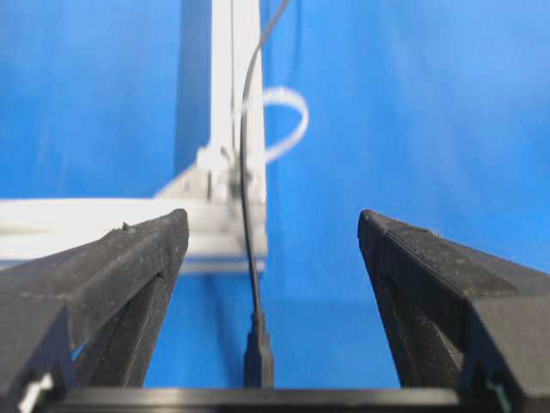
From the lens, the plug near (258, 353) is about 0.25 meters away.
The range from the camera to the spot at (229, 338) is 0.28 meters.
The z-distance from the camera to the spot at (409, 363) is 0.12 meters.
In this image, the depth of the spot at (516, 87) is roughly 0.39 meters.
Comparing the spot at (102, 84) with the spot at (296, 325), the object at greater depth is the spot at (102, 84).
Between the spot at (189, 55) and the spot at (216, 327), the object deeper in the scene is the spot at (189, 55).
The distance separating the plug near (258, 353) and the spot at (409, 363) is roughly 0.14 meters.
